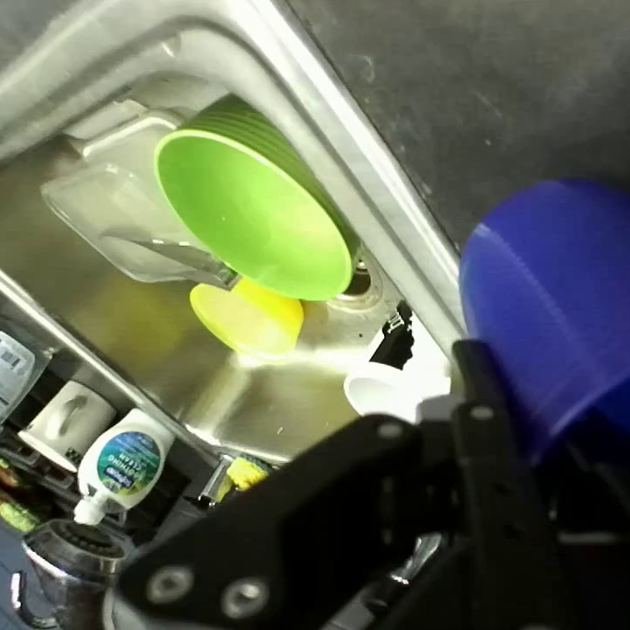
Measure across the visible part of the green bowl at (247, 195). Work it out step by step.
Real span: about 14.0 cm
Edges: (189, 121), (324, 299)
Apparent span = sqrt((324 - 189)^2 + (299 - 121)^2) = 223 px
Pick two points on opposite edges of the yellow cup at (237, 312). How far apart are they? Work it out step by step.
Real span: about 11.6 cm
Edges: (190, 292), (297, 338)
Apparent span = sqrt((297 - 190)^2 + (338 - 292)^2) = 116 px
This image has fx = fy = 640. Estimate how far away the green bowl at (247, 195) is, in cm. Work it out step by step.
Depth = focal length * real span / apparent span = 640 * 14.0 / 223 = 40.2 cm
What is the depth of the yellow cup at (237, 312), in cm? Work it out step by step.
Depth = focal length * real span / apparent span = 640 * 11.6 / 116 = 64.0 cm
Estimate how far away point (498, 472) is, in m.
0.100
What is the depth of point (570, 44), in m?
0.173
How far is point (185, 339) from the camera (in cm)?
73.9
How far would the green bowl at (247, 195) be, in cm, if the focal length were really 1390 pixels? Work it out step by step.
Depth = focal length * real span / apparent span = 1390 * 14.0 / 223 = 87.3 cm
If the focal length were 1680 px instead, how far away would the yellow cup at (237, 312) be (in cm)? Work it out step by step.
Depth = focal length * real span / apparent span = 1680 * 11.6 / 116 = 168.0 cm
